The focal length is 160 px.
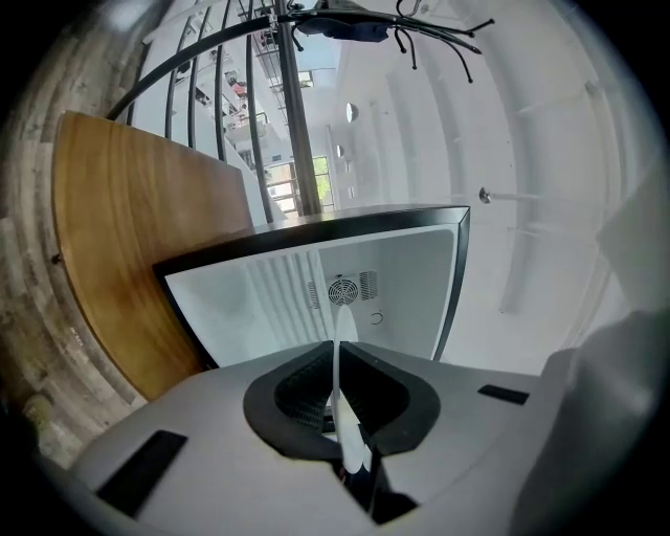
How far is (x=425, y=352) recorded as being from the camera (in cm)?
32.3

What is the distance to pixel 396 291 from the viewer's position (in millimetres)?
430

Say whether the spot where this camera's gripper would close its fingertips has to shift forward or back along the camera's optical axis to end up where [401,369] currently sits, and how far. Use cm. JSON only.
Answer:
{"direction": "back", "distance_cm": 4.4}

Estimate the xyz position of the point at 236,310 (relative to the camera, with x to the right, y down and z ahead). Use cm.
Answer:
(-26.3, 11.0, 37.3)

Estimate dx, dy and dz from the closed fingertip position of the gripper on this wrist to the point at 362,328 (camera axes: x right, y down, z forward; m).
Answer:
(0.092, 0.162, 0.439)

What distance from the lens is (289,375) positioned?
0.064 m

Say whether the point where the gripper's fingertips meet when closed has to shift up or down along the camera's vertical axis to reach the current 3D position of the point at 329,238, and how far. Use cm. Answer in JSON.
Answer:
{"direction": "up", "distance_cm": 9.3}

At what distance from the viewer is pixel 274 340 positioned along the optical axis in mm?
540

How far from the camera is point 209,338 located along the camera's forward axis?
0.264m

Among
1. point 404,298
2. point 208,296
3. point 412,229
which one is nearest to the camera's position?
point 412,229

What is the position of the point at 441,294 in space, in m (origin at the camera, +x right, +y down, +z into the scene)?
(0.191, 0.046, 0.252)

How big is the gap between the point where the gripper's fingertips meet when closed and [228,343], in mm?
352

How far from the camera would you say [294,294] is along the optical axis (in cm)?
48.5

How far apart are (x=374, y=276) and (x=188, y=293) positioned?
1.513 feet

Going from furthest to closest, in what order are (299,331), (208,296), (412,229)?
(299,331) → (208,296) → (412,229)

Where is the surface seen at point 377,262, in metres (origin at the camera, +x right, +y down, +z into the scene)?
(0.124, -0.020, 0.455)

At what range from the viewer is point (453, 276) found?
0.229m

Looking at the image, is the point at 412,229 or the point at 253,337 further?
the point at 253,337

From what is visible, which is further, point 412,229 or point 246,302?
point 246,302

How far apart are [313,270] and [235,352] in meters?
0.302

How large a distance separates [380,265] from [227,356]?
469mm

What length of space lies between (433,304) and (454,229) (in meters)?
0.148

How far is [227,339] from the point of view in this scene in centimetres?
31.3

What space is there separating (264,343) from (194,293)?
31.1 centimetres

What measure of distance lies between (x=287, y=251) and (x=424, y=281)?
0.263 m

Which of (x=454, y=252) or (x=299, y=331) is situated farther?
(x=299, y=331)

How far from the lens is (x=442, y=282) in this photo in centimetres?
24.5
